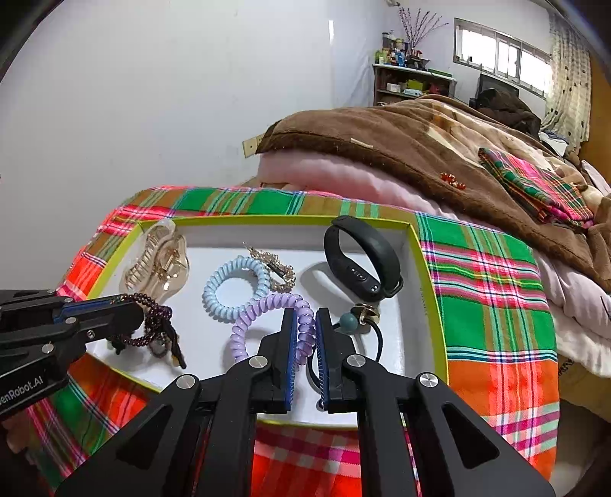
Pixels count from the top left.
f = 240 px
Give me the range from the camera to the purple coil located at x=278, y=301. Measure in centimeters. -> I'd estimate 13.8 cm.
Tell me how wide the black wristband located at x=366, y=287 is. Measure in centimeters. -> Close to 6.6 cm.
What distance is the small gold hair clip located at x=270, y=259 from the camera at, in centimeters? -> That's 19.4 cm.
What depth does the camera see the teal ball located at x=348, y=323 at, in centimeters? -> About 14.7 cm from the camera.
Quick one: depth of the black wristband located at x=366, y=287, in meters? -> It's roughly 0.165 m from the lens.
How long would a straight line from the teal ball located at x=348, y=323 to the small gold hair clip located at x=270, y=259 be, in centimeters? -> Estimated: 8.4 cm.
